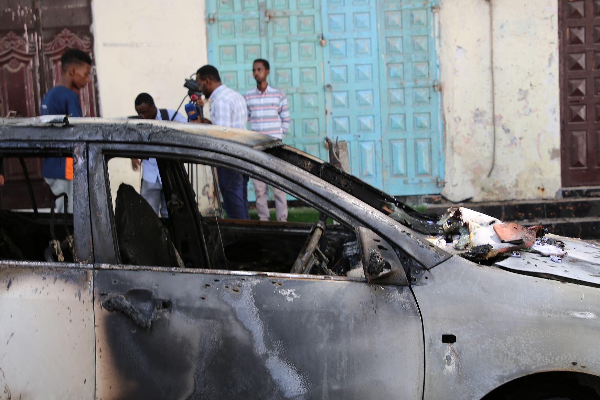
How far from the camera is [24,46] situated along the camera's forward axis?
27.2ft

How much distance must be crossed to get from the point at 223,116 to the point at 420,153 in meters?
2.94

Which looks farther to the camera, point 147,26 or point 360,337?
point 147,26

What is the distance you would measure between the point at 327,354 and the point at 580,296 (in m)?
1.00

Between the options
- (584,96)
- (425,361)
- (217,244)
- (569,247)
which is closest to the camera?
(425,361)

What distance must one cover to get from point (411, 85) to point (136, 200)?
5925 millimetres

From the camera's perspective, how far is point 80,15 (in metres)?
8.24

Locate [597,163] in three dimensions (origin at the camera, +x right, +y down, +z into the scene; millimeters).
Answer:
(4072, -493, 8193)

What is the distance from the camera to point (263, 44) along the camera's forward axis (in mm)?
8192

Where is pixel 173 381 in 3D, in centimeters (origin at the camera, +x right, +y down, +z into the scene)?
(-48, 69, 225)

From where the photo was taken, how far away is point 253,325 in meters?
2.25

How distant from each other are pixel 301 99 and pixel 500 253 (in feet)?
19.5

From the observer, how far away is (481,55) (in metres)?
8.15

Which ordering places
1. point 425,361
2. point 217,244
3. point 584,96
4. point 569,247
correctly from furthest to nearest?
point 584,96, point 217,244, point 569,247, point 425,361

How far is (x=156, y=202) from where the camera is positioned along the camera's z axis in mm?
4818

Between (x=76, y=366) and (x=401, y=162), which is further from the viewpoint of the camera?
(x=401, y=162)

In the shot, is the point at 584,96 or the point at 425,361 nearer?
the point at 425,361

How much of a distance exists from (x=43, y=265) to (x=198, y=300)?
63cm

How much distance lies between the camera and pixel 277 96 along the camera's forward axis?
24.8ft

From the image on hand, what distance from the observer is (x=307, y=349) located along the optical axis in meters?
2.23

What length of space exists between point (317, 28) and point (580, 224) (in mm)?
4201

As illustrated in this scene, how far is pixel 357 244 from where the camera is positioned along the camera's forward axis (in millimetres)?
2515

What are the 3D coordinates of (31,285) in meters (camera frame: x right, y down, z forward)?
(-1.02, 0.33, 2.29)
